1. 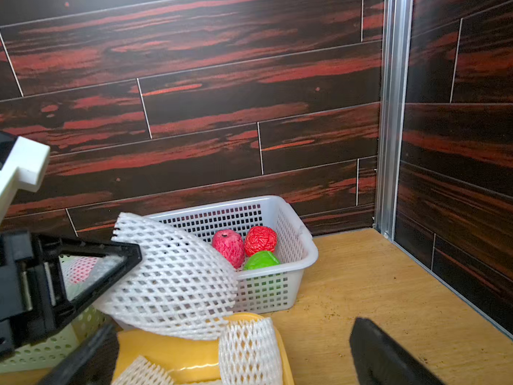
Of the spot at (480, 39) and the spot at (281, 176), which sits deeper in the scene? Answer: the spot at (281, 176)
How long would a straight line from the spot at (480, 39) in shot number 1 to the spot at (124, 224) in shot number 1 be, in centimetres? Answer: about 51.6 cm
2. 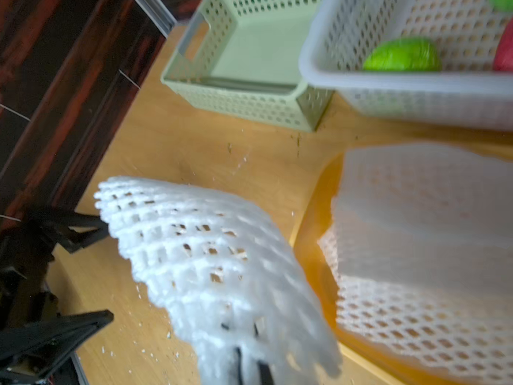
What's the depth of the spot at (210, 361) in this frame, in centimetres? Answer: about 7.3 cm
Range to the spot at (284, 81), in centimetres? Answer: about 38.9 cm
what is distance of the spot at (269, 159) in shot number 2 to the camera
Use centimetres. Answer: about 35.8 cm
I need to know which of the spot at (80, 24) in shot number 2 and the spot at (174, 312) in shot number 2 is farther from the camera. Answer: the spot at (80, 24) in shot number 2
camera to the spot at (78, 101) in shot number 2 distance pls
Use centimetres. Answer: about 61.0 cm
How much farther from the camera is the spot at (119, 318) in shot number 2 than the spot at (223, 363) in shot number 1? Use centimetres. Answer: 13.7 cm
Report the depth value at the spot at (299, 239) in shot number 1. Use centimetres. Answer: about 40.7 cm
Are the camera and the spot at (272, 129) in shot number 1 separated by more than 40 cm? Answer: yes
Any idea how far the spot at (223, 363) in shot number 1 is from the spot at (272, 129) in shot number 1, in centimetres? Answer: about 41.5 cm
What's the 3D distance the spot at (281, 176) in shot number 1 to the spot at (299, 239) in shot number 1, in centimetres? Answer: about 20.0 cm
